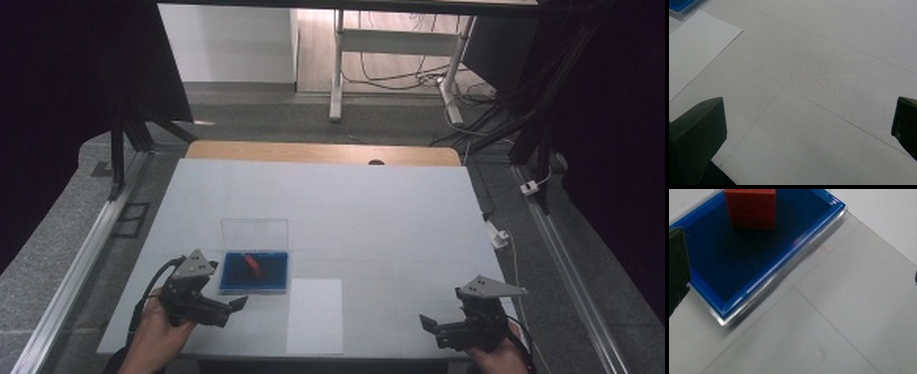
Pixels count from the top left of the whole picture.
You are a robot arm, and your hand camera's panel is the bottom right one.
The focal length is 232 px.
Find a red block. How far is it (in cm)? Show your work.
Position in the image: (750, 204)
Opposite edges: (727, 204), (775, 204)
Apparent size = 775 - 727 = 48 px
True size ≈ 3.3 cm
Depth = focal length * true size / apparent size = 232 * 3.3 / 48 = 15.9 cm
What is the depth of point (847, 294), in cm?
17.7
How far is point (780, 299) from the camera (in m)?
0.173
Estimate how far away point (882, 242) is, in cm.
20.0
